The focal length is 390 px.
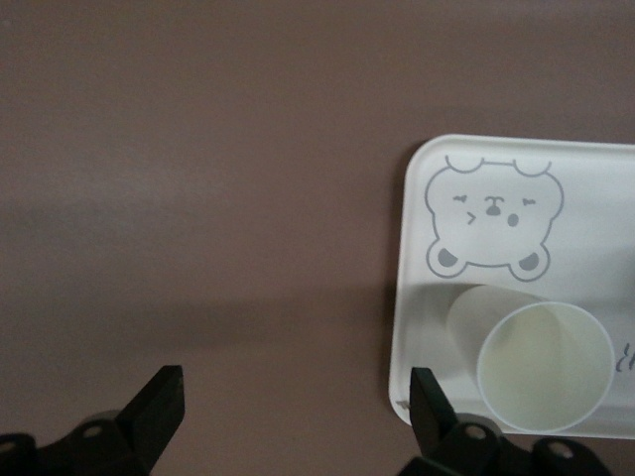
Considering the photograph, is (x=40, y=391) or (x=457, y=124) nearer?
(x=457, y=124)

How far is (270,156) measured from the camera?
28.1 cm

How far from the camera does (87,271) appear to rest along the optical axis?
290 millimetres

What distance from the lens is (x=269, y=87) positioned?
27.6cm

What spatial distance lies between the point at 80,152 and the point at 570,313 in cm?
35.0

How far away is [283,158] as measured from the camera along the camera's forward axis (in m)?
0.281

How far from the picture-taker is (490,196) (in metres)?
0.283

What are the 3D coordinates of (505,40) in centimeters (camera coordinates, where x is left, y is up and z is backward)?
(-13.2, 14.5, -27.3)

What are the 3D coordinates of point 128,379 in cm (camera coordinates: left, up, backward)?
(15.1, -10.8, -30.0)

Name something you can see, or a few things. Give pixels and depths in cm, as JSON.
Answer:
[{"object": "tray", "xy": [605, 179], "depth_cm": 28.3}]

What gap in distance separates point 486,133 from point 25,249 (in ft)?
1.165

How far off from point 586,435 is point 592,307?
100 millimetres

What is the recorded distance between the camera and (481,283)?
0.954 ft

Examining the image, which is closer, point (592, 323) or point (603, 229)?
point (592, 323)

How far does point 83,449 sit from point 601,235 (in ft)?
1.107

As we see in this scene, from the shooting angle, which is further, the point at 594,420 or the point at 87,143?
the point at 594,420

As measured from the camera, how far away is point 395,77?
0.904 ft

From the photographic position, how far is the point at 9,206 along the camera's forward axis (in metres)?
0.284
